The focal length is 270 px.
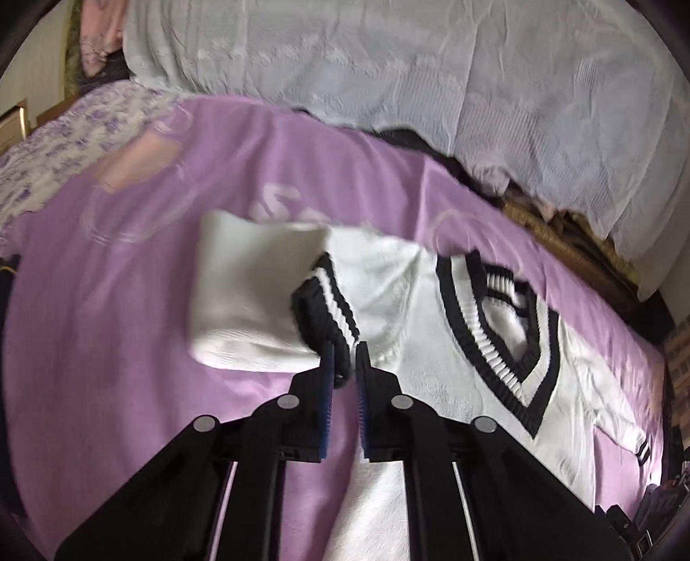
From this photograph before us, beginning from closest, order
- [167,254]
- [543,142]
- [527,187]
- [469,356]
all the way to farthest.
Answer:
[167,254], [469,356], [543,142], [527,187]

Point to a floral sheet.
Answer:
(63, 146)

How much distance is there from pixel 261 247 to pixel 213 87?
56.4 cm

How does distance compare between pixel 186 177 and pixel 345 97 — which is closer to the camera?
pixel 186 177

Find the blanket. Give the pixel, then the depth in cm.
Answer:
(128, 304), 15.0 cm

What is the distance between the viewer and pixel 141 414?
11.2 cm

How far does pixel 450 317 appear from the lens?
254 mm

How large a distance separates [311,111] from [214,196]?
37.3 cm

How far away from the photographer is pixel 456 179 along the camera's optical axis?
0.54 meters

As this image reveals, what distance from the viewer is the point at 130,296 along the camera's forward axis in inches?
6.07

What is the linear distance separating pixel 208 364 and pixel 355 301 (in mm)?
127

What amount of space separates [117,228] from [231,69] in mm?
498

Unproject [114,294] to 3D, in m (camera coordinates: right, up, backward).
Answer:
(-0.176, -0.010, -0.149)

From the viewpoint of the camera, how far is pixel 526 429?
0.586 ft

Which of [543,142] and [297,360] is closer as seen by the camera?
[297,360]

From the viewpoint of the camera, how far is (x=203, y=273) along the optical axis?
179 mm

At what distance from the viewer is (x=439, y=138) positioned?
1.590ft

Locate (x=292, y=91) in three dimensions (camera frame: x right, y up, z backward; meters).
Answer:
(-0.112, 0.406, -0.466)

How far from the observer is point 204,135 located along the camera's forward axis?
33.0 cm
